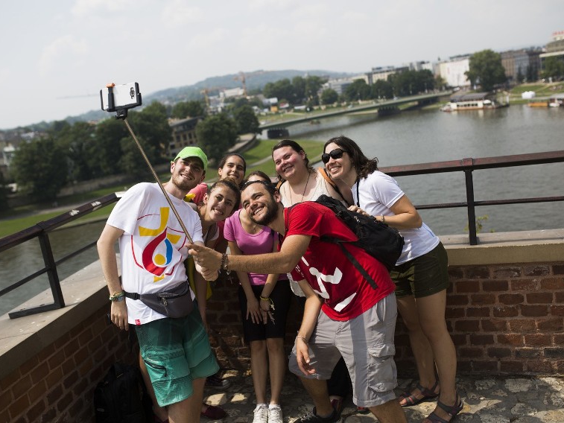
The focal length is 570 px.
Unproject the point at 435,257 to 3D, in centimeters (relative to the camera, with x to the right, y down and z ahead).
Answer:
(84, 25, 314)

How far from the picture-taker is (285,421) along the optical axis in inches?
139

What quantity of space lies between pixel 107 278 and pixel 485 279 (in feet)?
7.62

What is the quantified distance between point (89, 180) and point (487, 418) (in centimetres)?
7141

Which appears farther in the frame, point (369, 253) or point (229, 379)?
point (229, 379)

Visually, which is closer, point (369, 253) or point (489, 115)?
point (369, 253)

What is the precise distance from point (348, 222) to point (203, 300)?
4.26 ft

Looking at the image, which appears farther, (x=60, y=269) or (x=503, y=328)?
(x=60, y=269)

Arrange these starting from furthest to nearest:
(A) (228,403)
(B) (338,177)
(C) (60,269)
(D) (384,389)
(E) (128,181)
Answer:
(E) (128,181)
(C) (60,269)
(A) (228,403)
(B) (338,177)
(D) (384,389)

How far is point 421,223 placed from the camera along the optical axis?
3.05 meters

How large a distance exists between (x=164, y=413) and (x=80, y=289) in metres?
1.00

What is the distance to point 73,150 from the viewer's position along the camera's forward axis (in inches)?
2819

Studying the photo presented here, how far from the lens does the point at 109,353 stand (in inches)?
154

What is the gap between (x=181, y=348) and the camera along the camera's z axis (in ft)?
9.75

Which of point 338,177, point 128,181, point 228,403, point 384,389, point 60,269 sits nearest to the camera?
point 384,389

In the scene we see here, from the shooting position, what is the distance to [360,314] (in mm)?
2631

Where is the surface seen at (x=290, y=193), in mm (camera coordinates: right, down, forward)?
(50, -108, 3510)

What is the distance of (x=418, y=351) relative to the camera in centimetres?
352

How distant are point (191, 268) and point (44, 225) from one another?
928 mm

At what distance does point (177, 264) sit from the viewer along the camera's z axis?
300cm

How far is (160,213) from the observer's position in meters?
2.97

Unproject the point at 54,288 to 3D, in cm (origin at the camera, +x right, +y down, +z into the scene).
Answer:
(-138, 47, 345)

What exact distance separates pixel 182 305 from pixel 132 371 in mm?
825
